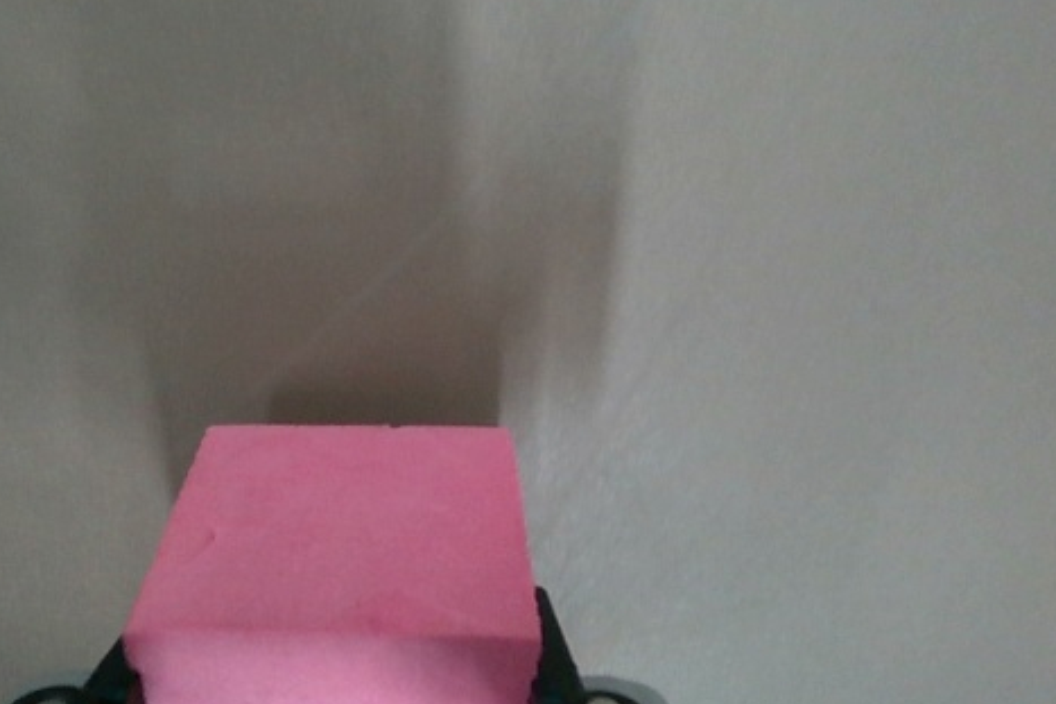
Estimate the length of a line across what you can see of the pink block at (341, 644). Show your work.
Real size: about 5.7 cm
Edge pixels: (127, 644), (539, 644)
Size in the image = 539 - 127 = 412 px
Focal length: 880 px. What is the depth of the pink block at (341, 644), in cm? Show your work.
Depth = focal length * real size / size in the image = 880 * 5.7 / 412 = 12.2 cm
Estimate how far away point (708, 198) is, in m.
0.169
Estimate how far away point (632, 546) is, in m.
0.189
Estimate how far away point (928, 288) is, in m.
0.173
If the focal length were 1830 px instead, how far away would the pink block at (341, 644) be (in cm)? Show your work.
Depth = focal length * real size / size in the image = 1830 * 5.7 / 412 = 25.3 cm
